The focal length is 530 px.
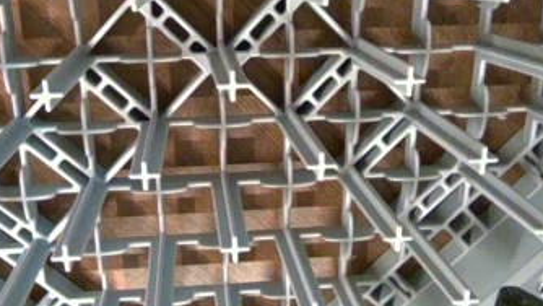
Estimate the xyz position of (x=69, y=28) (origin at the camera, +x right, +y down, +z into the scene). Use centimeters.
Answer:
(-11.1, -6.8, 27.9)

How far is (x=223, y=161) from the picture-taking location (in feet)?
1.010

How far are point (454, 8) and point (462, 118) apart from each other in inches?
2.61

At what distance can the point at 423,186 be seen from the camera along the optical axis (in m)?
0.335

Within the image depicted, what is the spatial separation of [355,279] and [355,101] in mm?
126

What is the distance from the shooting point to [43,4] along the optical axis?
0.273 metres

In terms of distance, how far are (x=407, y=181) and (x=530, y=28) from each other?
0.115 m

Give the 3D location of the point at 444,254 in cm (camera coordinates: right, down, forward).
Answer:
(11.3, 6.6, 35.8)

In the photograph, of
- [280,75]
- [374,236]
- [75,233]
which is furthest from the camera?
[374,236]

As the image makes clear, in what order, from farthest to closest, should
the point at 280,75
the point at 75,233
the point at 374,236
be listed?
the point at 374,236 → the point at 280,75 → the point at 75,233

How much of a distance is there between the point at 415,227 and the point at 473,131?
6.8 cm

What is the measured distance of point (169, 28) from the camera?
0.280 meters

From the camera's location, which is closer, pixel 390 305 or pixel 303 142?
pixel 303 142

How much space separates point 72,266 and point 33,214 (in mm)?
46

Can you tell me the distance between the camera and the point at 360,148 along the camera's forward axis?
12.54 inches

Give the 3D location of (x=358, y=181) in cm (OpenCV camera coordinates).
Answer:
(5.0, 1.6, 31.2)

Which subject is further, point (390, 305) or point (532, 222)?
point (390, 305)

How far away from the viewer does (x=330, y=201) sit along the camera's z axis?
33.4 centimetres

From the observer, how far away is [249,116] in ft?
0.995

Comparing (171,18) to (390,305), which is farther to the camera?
(390,305)

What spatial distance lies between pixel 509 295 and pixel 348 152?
8.82 inches

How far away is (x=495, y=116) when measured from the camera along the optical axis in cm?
32.5

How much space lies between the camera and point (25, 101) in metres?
0.286
